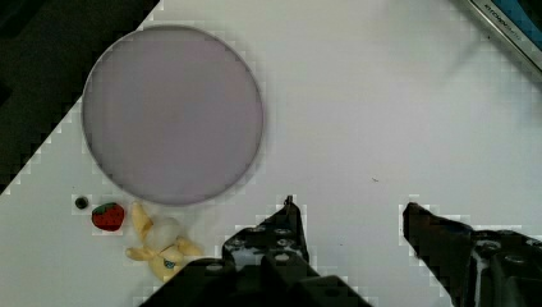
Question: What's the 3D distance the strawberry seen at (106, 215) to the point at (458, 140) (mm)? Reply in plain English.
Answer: Somewhere around 455 millimeters.

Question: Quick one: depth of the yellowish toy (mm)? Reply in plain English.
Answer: The camera is 481 millimeters from the yellowish toy.

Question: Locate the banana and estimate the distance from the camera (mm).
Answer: This photo doesn't show any banana.

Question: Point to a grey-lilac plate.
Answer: (173, 115)

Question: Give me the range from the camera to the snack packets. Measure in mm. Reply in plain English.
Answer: No snack packets in view, so I can't say.

